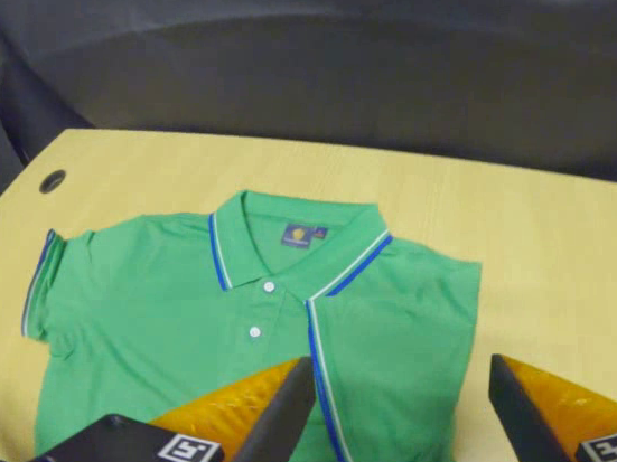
i need the depth for the spot at (463, 12)
Roughly is fine. 25 cm
Camera-wise, the spot at (354, 209) or the spot at (575, 446), which is closer? the spot at (575, 446)
Is the camera more than 70 cm away from the wooden table seen at (576, 247)? Answer yes or no. no
is the spot at (251, 64) nearer to camera compared to the spot at (563, 76)
Answer yes or no. no
How far does the camera sit from the spot at (212, 29)? Roughly is fine. 34 cm
how far the wooden table seen at (576, 247) from the spot at (463, 12)
Roughly is fine. 29 cm
